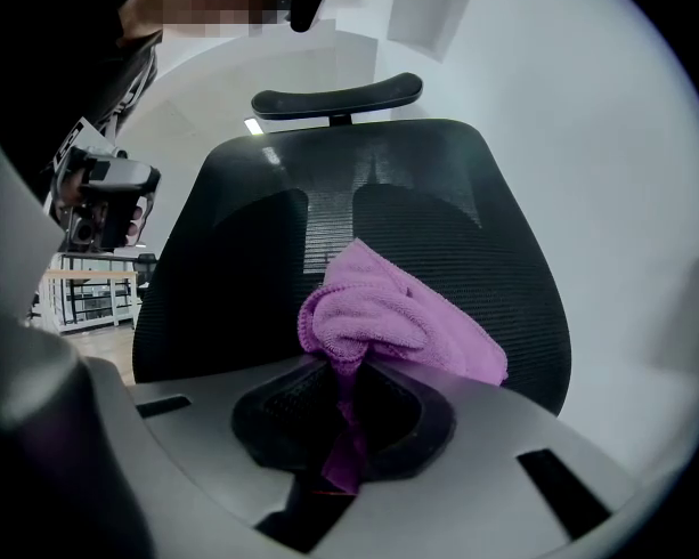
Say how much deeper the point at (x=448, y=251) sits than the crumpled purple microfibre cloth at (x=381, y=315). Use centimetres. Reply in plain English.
It's 3.7 cm deeper.
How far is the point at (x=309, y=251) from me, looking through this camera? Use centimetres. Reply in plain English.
It's 14.3 cm away.
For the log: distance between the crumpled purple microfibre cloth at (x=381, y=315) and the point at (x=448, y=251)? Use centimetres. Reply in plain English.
That's roughly 8.8 cm.
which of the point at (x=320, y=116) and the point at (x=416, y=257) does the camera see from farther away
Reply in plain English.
The farther one is the point at (x=320, y=116).
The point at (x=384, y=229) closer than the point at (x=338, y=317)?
No.
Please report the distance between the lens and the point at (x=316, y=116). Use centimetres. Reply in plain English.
The camera is 24.7 cm from the point at (x=316, y=116).
